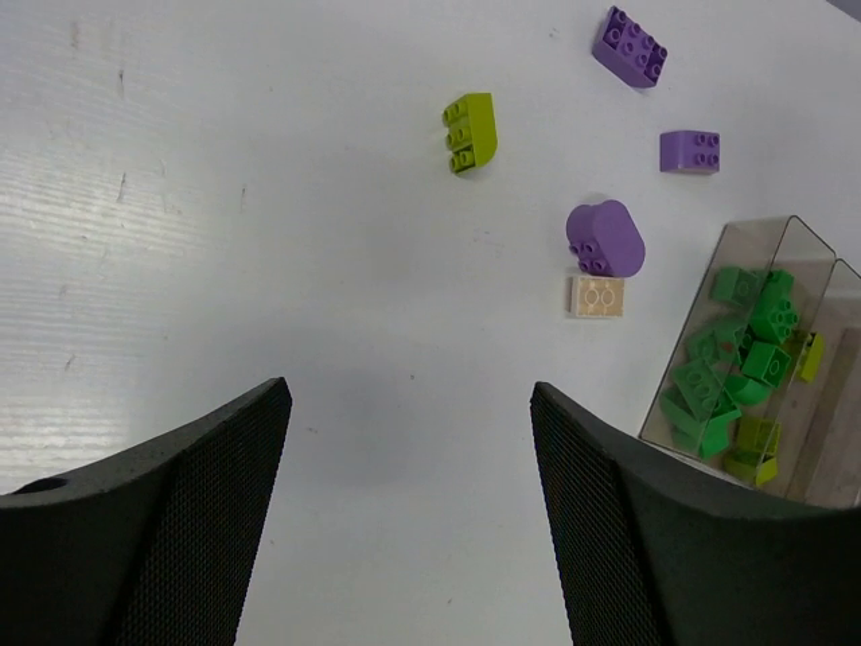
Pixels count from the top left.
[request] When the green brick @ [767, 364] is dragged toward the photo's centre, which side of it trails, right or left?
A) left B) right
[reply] B
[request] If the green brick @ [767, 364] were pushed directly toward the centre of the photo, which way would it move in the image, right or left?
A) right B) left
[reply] B
